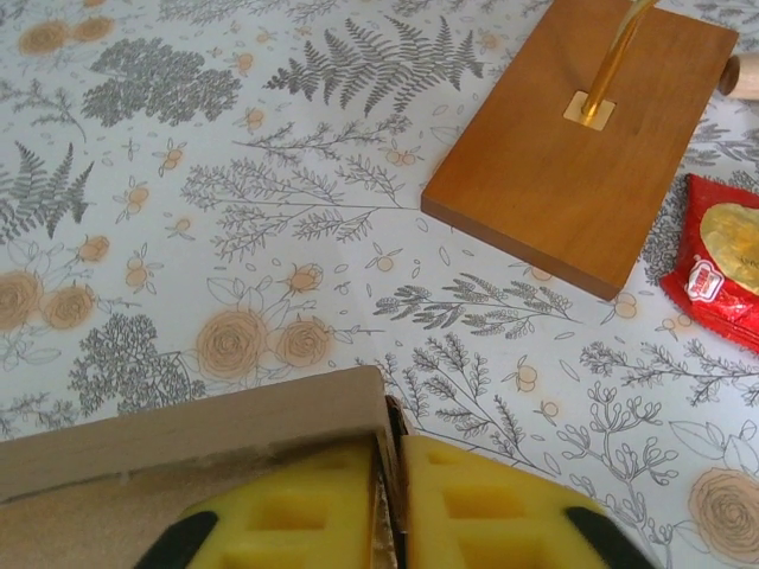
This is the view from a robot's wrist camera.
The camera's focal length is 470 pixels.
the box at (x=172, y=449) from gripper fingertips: 4.1cm
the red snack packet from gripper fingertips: 21.4cm
